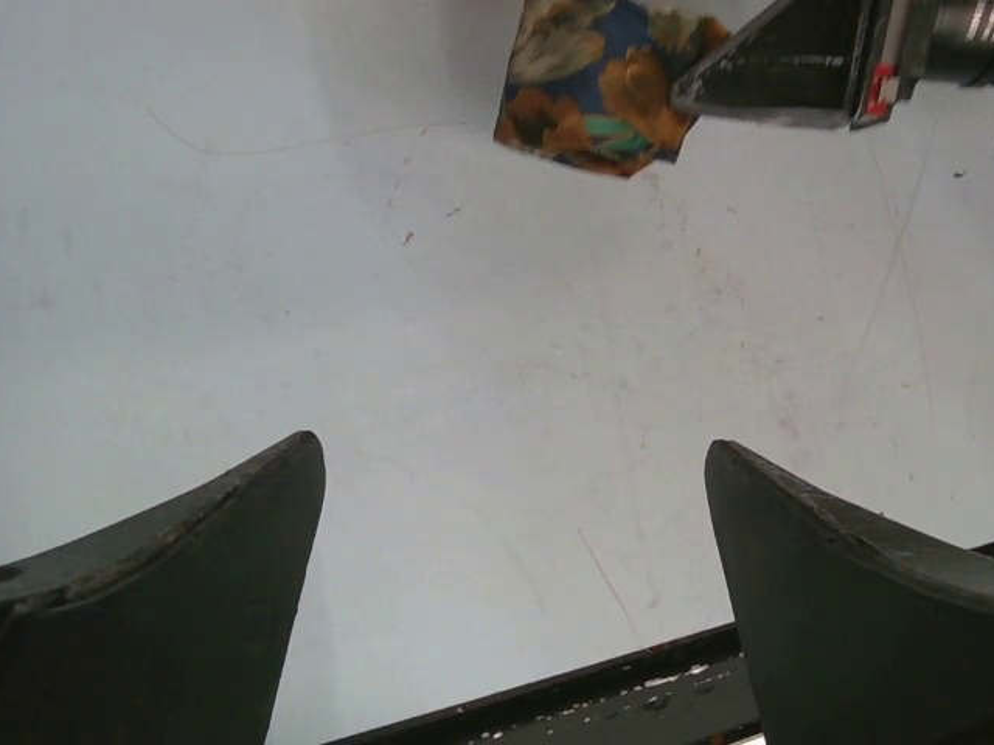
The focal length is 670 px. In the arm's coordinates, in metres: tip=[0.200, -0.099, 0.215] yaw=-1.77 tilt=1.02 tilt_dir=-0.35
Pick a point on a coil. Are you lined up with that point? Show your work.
Coil: pixel (604, 79)
Where the gripper would land if lowered vertically: (418, 452)
Error right in the picture ~ 0.068 m
Error up in the picture ~ 0.161 m
Picture right, in the arm's axes = (cos(yaw), sin(yaw)) = (cos(-1.77), sin(-1.77)) = (-0.198, -0.980)
Picture up, in the arm's axes = (-sin(yaw), cos(yaw)) = (0.980, -0.198)
Move = error right * picture right + error up * picture up = 0.068 * (-0.198, -0.980) + 0.161 * (0.980, -0.198) = (0.144, -0.099) m
Goal = tip + move = (0.200, -0.099) + (0.144, -0.099) = (0.344, -0.198) m
Length of the move = sqrt(0.144**2 + (-0.099)**2) = 0.175 m
Lined up (within 0.02 m)? 0.175 >= 0.02, so no
